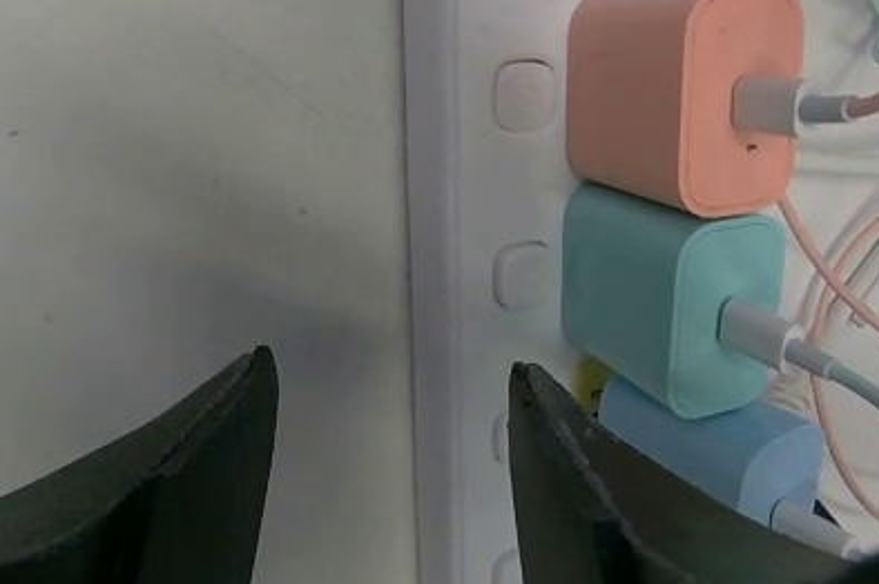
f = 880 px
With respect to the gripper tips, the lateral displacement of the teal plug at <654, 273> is 5.2 cm to the right.
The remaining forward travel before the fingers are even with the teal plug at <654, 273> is 3.1 cm.
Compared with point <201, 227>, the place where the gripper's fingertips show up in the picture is lower.
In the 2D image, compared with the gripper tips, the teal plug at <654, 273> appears higher.
